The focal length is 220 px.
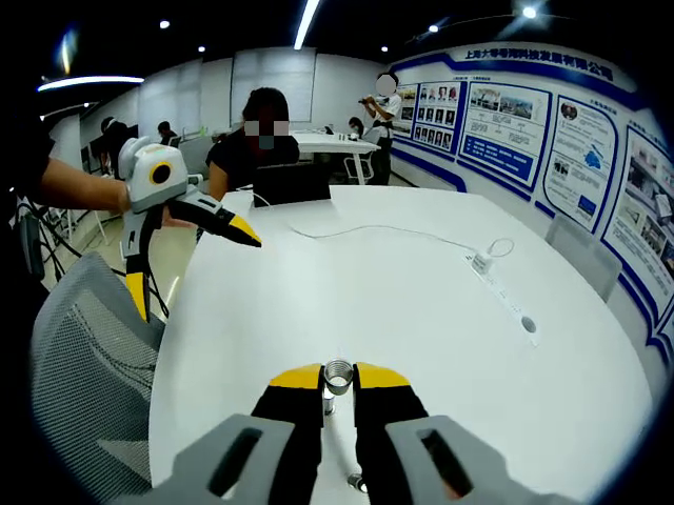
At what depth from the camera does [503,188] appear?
178.1cm

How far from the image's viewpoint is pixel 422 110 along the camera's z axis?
2.76 metres

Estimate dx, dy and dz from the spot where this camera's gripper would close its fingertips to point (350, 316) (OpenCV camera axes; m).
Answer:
(0.009, 0.016, 0.178)

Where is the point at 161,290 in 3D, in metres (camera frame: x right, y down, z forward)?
(-1.326, 0.226, 1.234)

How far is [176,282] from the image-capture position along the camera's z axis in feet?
4.35

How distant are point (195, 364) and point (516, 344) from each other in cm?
47.1

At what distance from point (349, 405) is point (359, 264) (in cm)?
25.1

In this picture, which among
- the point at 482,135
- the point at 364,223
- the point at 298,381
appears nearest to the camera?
the point at 298,381

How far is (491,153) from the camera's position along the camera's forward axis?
181.5 cm

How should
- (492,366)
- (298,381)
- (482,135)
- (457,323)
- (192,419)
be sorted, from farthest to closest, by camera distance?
(482,135) > (457,323) > (492,366) > (192,419) > (298,381)

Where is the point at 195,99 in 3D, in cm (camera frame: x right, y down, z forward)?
(-290.4, -321.9, 280.1)

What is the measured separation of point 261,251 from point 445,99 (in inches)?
128.99

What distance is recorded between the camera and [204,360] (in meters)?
0.22

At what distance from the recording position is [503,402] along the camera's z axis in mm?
185

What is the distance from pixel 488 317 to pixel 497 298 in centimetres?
7.0

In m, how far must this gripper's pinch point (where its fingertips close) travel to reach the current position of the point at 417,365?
0.16

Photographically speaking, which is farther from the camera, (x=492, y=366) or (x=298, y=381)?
(x=492, y=366)

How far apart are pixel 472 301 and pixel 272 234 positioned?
424 millimetres

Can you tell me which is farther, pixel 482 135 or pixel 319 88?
pixel 319 88

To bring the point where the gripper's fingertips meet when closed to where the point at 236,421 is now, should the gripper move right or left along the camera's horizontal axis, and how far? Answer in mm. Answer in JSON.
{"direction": "left", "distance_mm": 36}

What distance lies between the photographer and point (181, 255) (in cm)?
157.7

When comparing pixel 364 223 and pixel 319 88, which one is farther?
pixel 319 88

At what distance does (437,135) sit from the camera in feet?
8.57

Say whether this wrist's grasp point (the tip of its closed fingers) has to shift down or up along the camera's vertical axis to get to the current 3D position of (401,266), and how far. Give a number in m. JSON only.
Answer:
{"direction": "up", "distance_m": 0.050}

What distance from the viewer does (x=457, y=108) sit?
207.1 cm

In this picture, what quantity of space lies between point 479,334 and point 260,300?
1.118 ft

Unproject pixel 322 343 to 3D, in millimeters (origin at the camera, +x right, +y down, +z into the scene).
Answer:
(-23, 104, 264)
